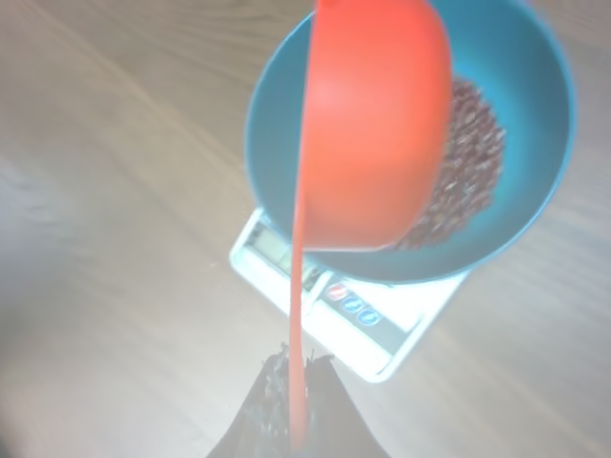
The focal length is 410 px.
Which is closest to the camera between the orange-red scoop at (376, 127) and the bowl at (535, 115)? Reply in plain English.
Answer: Going with the orange-red scoop.
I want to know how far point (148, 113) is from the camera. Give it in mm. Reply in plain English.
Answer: I'd say 399 millimetres.
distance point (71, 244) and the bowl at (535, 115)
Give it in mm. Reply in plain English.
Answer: Estimated: 412 millimetres.
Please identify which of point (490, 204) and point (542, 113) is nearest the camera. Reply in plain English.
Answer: Point (542, 113) is the nearer one.
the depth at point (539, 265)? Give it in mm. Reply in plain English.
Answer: Depth: 272 millimetres.
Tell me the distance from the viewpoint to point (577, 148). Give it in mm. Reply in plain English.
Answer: Depth: 273 millimetres.
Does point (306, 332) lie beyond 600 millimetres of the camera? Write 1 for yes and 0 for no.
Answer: 0
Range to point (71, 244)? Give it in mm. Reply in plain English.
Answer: Maybe 412 millimetres.
